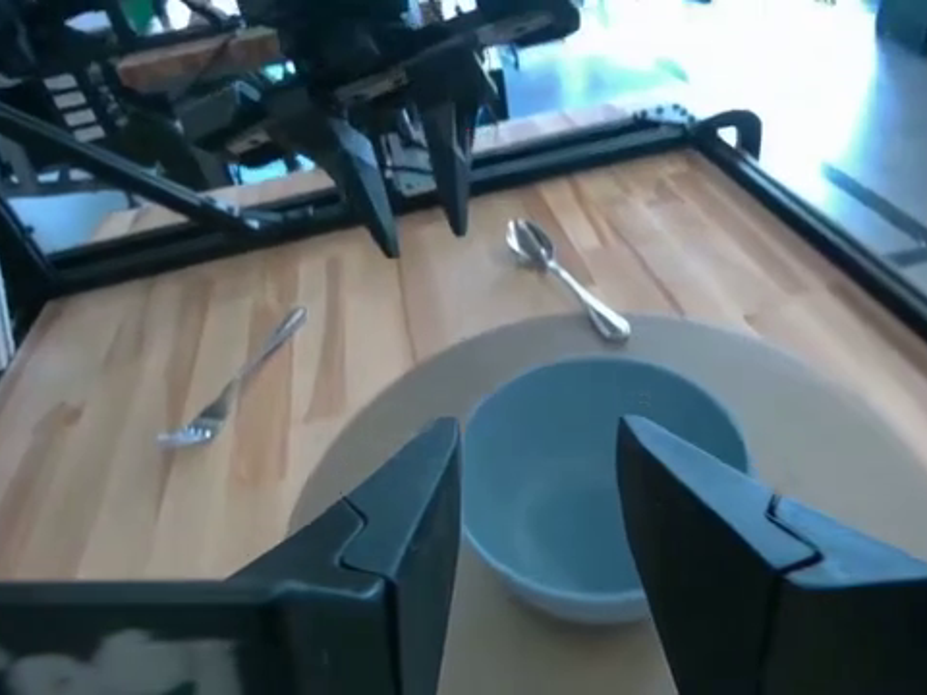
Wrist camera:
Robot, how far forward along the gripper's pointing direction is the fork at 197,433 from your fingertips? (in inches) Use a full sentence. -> In the pointing direction, the distance still to close between the jaws and the fork at 197,433 is 12.4 in.
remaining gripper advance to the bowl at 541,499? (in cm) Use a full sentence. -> Along where the gripper points, the separation between its tips and the bowl at 541,499 is 21.4 cm.
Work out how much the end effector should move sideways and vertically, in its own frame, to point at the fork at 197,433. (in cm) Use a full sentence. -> The alignment correction needed for the fork at 197,433 in the tool frame is 23.1 cm left and 17.1 cm down.
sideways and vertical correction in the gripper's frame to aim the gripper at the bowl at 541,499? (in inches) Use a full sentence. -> Aligning the claw with the bowl at 541,499 in the tool frame takes 0.7 in right and 6.2 in down.
